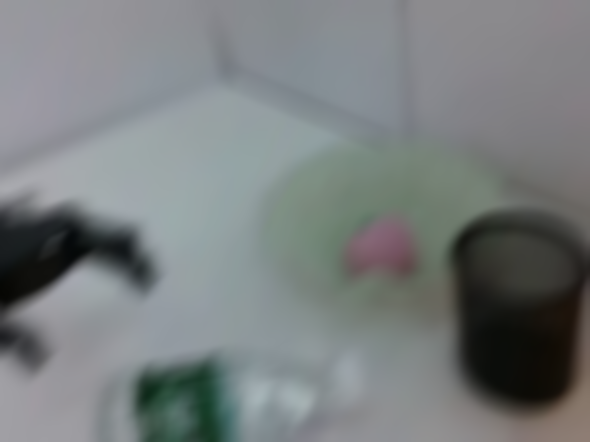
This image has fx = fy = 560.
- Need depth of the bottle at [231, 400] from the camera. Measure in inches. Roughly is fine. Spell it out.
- fourteen inches
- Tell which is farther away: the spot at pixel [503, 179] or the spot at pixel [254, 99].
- the spot at pixel [254, 99]
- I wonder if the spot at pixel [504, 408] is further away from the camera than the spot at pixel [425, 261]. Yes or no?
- no
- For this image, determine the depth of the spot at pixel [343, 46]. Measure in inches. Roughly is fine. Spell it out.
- twenty-five inches
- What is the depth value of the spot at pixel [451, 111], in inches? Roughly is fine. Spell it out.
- twenty-two inches
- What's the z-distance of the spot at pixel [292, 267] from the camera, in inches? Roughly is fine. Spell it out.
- twenty inches
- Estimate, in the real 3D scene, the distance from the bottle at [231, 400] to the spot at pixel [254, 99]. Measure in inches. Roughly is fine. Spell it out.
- twenty-one inches
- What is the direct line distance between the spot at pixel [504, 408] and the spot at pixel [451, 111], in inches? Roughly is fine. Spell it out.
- twelve inches
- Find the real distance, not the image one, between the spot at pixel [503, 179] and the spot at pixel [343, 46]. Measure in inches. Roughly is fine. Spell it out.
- nine inches
